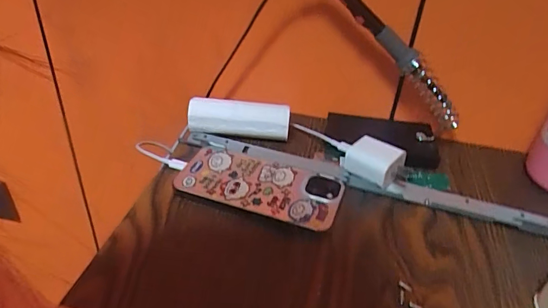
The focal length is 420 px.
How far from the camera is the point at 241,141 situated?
17.13 inches

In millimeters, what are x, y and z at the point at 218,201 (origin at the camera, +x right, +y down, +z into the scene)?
(-47, 41, 361)

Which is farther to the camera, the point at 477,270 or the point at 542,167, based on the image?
the point at 542,167

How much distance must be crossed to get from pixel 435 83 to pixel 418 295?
19.8 centimetres

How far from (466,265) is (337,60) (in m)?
0.257

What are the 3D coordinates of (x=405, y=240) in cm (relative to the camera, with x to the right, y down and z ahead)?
(10.7, 7.0, 34.4)

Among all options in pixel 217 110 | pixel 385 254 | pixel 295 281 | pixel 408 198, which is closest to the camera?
pixel 295 281

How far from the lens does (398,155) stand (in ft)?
1.227

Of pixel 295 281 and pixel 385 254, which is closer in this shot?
pixel 295 281

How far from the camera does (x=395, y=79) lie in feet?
1.375

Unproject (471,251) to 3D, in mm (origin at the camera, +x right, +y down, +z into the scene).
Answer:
(158, 78, 340)

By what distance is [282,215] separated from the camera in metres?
0.347

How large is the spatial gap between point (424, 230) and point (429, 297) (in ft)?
0.217

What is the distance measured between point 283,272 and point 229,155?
0.141 m

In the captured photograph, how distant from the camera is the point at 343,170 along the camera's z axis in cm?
39.4

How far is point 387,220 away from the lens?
0.362m

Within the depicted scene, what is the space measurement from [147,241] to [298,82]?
271 millimetres

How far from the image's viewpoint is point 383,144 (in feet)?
1.269

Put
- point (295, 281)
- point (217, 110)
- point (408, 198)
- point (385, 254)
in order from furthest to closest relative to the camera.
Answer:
point (217, 110)
point (408, 198)
point (385, 254)
point (295, 281)

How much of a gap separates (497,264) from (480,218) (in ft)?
0.154

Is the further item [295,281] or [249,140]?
[249,140]

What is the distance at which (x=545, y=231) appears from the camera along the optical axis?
0.349 meters

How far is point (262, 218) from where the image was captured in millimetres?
346
